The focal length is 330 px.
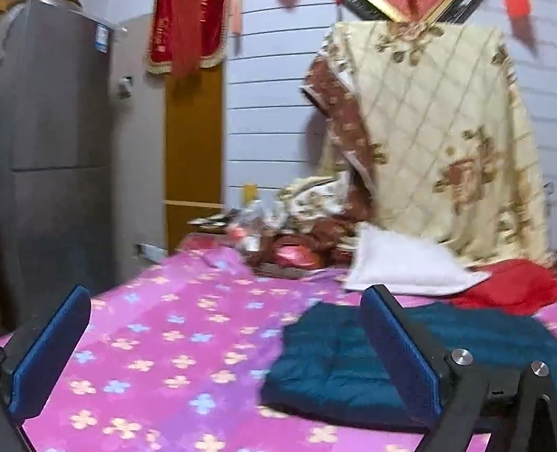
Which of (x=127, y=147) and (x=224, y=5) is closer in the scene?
(x=224, y=5)

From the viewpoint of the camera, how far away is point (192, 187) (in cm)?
150.6

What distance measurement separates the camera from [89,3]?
5.067 ft

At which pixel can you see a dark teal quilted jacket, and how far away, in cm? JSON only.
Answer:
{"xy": [335, 366], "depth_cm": 44.9}

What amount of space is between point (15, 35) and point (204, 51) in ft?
2.858

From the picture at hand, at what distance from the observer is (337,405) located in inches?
15.43

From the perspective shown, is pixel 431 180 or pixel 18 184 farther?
pixel 431 180

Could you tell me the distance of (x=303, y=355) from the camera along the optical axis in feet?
1.513

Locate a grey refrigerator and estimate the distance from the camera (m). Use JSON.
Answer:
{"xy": [48, 148], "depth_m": 1.005}

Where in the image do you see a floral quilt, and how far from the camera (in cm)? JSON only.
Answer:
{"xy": [441, 128], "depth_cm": 107.6}

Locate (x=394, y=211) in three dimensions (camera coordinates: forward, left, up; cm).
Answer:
(120.4, -44.8, 5.0)

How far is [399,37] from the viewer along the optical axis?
105.3 cm

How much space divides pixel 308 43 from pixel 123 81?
1046 mm

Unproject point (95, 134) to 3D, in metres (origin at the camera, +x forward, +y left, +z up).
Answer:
(1.247, 0.806, 0.406)

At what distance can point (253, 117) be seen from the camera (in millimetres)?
1404

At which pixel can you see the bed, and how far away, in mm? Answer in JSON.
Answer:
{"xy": [176, 407], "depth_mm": 413}

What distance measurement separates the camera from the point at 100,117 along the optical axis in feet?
4.122

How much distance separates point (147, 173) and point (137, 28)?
2.832 feet

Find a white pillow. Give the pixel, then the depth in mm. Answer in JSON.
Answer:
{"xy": [404, 271], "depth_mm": 877}

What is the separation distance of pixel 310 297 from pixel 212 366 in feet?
1.249

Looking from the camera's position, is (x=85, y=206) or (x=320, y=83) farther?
(x=85, y=206)

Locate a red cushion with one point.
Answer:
(514, 289)

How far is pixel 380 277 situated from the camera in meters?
0.879
